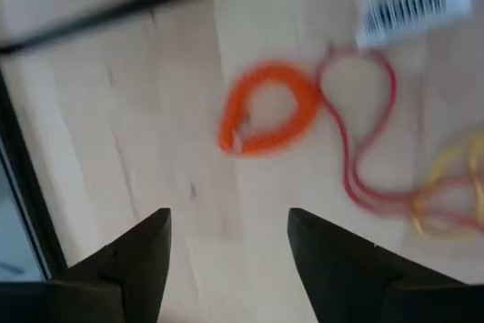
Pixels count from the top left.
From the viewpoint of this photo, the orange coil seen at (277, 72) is 15.1 centimeters away.
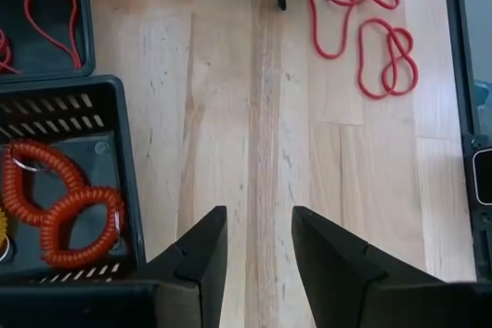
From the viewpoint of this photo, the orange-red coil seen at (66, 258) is 17.7 centimeters away.
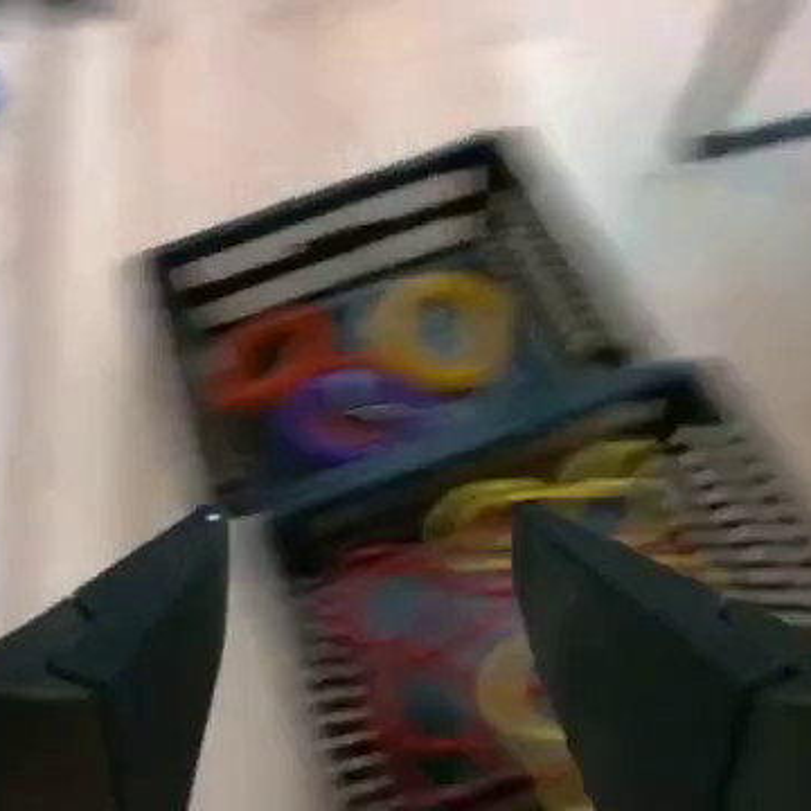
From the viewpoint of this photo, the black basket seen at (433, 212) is 29.6 centimeters away.
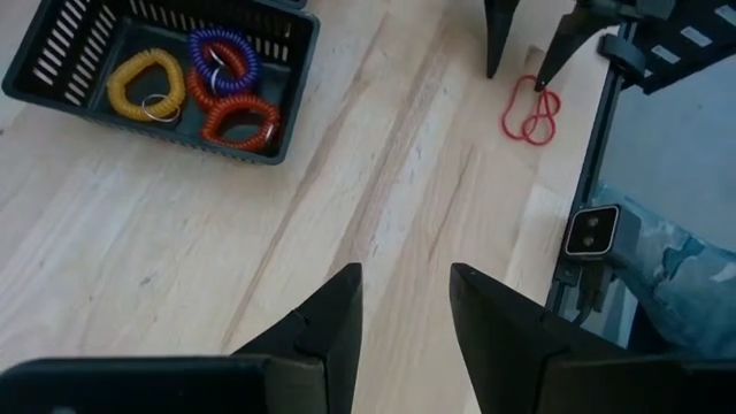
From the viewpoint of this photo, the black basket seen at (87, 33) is 24.4 centimeters away.
